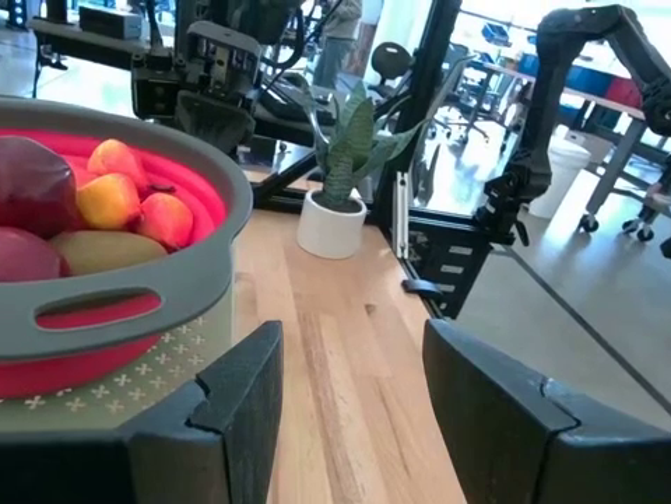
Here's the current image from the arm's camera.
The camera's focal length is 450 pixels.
The gripper's vertical error to the fruit at x=13, y=210, expressed in its own frame, is one centimetre up.
The lateral offset of the fruit at x=13, y=210 from the gripper fingertips is thirteen centimetres left.
For the fingertips to be even with the fruit at x=13, y=210, the arm must advance eight centimetres.
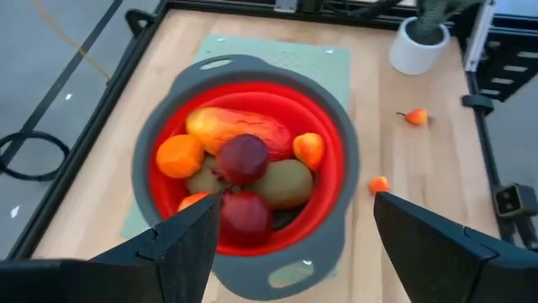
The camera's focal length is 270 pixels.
The gripper's vertical error to the bowl at x=293, y=244, expressed in its own frame, is eight centimetres down.
For the fingertips to be even with the bowl at x=293, y=244, the arm must advance seven centimetres.
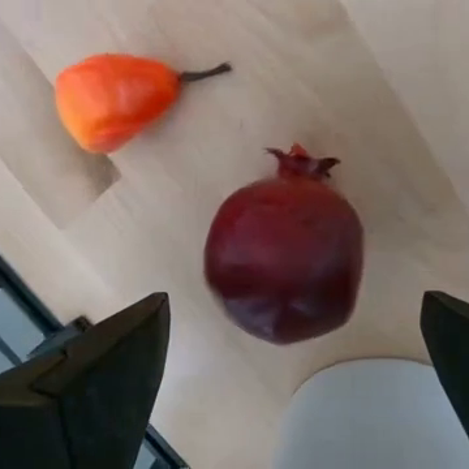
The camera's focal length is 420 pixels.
The gripper's vertical error to the small orange pear-shaped fruit at x=112, y=99, expressed in its own frame, is five centimetres up.
